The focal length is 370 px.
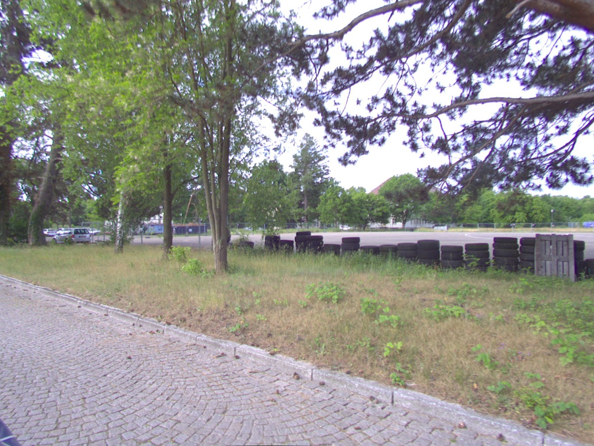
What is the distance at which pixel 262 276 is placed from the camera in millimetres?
8365

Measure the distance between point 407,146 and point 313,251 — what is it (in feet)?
16.6

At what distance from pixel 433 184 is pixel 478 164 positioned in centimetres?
133

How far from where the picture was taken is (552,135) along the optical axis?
970 centimetres

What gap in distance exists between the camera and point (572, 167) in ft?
31.3

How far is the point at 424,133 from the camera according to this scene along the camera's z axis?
29.9 ft

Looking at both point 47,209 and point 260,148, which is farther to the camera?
point 47,209

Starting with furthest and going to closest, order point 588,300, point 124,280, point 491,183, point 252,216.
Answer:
point 252,216
point 491,183
point 124,280
point 588,300

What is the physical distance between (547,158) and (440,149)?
2258mm

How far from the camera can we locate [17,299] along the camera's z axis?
7987 mm

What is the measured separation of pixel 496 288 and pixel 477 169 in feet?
8.83

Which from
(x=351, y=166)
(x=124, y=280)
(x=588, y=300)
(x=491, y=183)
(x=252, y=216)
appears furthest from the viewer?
(x=252, y=216)

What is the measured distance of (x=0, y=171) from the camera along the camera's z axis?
708 inches

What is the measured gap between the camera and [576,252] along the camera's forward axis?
940 centimetres

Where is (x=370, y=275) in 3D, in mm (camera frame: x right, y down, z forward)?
(1860, 1290, 9622)

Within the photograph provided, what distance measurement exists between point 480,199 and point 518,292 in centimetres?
339

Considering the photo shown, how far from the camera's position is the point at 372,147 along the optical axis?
1011cm

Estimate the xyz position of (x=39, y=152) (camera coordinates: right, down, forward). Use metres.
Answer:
(-18.87, -5.03, 25.89)

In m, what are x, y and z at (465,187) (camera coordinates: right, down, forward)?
(3.93, -0.82, 9.01)

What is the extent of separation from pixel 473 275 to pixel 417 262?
141 centimetres

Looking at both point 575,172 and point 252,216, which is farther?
point 252,216

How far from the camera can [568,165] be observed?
9.58 metres

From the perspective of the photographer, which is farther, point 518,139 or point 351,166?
point 351,166
